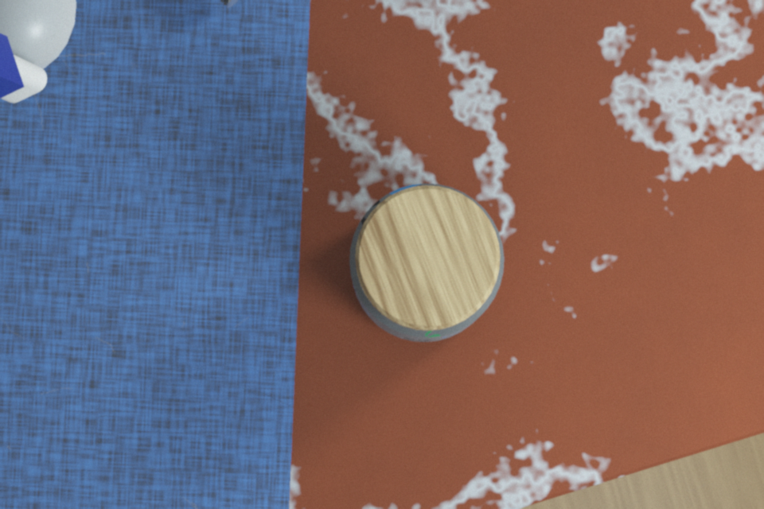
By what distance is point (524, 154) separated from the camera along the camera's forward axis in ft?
3.47

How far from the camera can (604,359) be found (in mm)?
1048

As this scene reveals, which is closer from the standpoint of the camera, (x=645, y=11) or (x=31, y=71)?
(x=31, y=71)

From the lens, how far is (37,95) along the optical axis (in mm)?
1059

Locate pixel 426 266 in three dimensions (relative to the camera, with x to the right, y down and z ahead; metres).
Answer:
(0.022, 0.006, 0.954)

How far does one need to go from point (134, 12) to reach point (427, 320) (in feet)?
0.85

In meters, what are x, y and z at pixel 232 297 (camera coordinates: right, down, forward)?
(-0.083, 0.024, 1.050)

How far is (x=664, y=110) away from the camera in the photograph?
1059 millimetres

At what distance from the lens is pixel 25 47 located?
710 mm

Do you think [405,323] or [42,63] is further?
[405,323]

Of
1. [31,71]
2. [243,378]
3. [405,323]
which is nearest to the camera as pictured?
[31,71]

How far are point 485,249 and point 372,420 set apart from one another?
143 millimetres

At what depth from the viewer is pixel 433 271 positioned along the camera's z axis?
3.130ft

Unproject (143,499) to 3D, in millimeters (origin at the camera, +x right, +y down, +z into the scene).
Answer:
(-131, 135, 1041)

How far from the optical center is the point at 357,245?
37.65 inches

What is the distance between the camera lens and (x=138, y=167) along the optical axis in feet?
3.46

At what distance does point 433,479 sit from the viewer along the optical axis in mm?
1043

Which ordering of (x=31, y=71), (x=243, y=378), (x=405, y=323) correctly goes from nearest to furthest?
(x=31, y=71) < (x=405, y=323) < (x=243, y=378)

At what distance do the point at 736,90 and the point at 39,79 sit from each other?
0.48 m

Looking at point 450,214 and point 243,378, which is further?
point 243,378

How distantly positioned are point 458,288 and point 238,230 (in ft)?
0.52

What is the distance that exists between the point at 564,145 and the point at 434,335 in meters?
0.15

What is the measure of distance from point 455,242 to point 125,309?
0.21m
